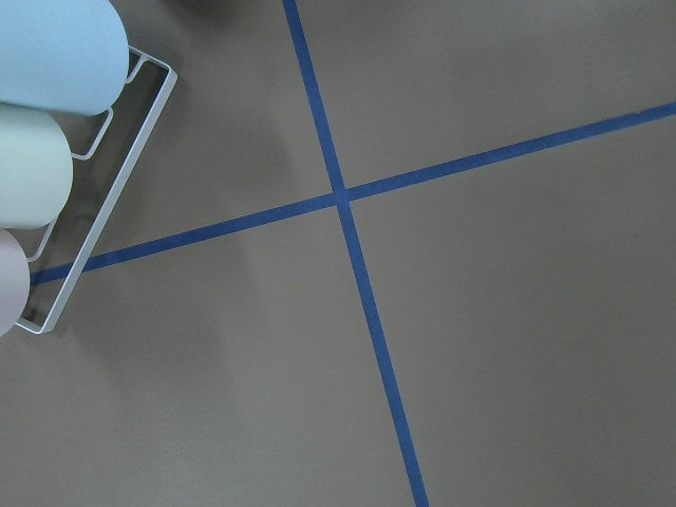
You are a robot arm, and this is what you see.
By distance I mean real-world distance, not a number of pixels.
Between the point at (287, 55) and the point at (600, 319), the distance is 31.2 cm.
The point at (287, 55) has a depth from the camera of 38.2 cm.
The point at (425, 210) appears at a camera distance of 37.5 cm.
